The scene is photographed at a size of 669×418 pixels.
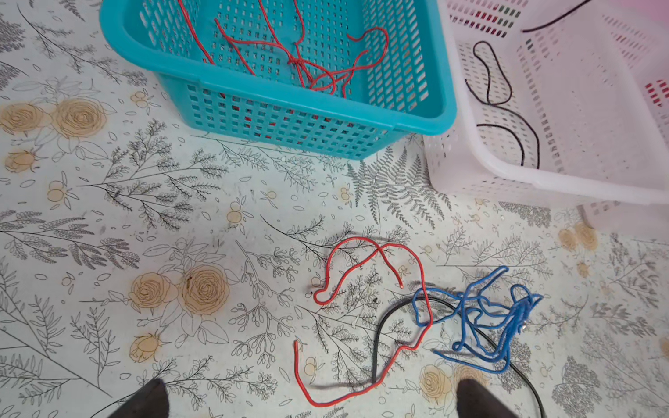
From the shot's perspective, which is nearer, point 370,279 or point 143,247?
point 143,247

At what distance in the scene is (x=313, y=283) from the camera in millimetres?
269

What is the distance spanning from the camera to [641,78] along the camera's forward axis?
22.59 inches

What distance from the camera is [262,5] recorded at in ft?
1.199

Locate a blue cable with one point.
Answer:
(512, 315)

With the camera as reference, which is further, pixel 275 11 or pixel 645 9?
pixel 645 9

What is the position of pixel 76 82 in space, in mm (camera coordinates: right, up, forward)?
(-238, 109, 262)

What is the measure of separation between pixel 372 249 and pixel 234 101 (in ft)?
0.596

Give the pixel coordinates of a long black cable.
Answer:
(376, 346)

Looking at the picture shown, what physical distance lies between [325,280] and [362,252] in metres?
0.049

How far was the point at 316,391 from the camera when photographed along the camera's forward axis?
0.235 metres

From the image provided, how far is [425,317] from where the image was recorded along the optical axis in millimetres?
296

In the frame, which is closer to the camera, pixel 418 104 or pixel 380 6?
pixel 418 104

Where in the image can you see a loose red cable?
(361, 242)

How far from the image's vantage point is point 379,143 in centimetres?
29.0

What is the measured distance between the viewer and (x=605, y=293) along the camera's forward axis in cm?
40.0

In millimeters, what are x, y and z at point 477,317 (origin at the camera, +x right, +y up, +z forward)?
(145, -105, 307)

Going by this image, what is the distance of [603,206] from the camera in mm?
410

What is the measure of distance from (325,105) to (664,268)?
57.2 centimetres

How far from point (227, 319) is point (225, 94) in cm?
16.5
